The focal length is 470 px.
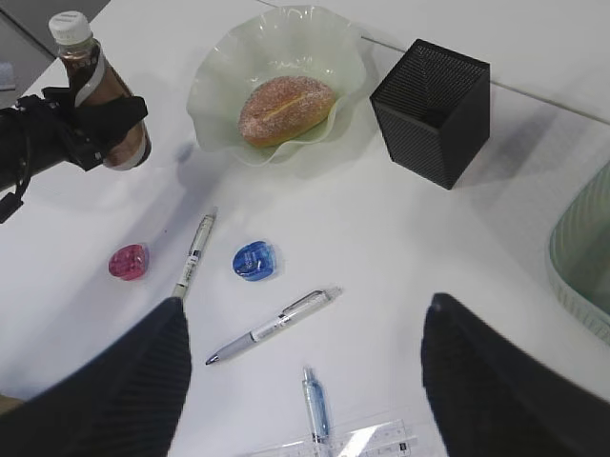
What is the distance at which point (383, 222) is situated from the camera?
47.2 cm

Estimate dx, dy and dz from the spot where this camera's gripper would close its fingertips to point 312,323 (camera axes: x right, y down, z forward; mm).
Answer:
(6, 84, 331)

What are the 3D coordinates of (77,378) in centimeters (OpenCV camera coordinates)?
(-4.0, 2.9, 8.1)

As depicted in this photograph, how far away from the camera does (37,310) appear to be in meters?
0.586

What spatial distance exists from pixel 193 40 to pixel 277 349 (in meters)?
0.490

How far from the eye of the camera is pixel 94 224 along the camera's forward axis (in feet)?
2.020

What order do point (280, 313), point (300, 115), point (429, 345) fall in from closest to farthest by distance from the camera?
point (429, 345), point (280, 313), point (300, 115)

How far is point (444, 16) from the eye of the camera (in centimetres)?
55.8

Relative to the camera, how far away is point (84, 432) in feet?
0.219

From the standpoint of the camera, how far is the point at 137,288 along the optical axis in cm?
54.5

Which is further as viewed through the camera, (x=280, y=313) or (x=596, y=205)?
(x=280, y=313)

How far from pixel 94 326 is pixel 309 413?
0.284 meters

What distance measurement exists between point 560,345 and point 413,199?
180 millimetres

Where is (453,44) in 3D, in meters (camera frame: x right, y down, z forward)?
(0.167, -0.190, 0.537)

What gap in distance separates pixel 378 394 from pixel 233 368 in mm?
145

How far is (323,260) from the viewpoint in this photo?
1.563 ft

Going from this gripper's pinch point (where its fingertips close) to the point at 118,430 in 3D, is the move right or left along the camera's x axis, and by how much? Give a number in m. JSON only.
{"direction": "left", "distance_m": 0.030}

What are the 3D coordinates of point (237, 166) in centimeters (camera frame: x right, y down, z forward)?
(-8.4, -5.4, 57.1)

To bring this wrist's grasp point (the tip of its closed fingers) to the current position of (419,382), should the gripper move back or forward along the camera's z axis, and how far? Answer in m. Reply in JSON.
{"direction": "forward", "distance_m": 0.276}

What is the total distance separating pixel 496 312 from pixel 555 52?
28.2cm

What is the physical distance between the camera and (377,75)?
21.91 inches

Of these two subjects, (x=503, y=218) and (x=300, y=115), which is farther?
(x=300, y=115)

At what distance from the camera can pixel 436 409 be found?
0.110 metres

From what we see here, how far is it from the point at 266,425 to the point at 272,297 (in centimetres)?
11.8

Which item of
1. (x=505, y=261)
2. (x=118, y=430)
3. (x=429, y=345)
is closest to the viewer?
(x=118, y=430)

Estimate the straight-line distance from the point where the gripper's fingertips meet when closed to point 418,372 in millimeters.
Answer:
316

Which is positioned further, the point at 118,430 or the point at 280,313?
the point at 280,313
